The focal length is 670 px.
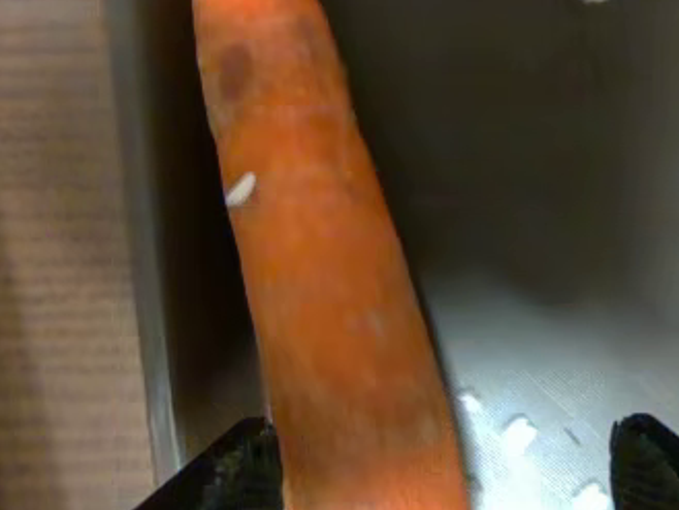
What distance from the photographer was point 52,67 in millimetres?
115

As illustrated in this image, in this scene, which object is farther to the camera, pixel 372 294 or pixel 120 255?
pixel 120 255

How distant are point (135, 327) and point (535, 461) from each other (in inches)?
2.90

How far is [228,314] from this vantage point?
4.62 inches

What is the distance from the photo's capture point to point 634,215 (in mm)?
105

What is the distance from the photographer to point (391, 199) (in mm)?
110

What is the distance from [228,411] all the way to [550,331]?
0.186 ft

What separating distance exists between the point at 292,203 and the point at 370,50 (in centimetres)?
3.1

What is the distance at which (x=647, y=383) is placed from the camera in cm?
11.1

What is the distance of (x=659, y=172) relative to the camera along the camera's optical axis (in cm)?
10.3

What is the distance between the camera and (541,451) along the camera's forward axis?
116 mm

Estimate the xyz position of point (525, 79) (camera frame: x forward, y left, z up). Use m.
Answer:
(0.103, -0.030, 0.028)

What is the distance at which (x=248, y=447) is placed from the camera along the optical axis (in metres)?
0.087

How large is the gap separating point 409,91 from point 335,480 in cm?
5.9

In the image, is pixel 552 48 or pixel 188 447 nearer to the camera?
pixel 552 48

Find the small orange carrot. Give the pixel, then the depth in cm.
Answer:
(308, 255), 9.1 cm

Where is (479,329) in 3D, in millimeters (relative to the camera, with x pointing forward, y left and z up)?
(113, -24, -13)
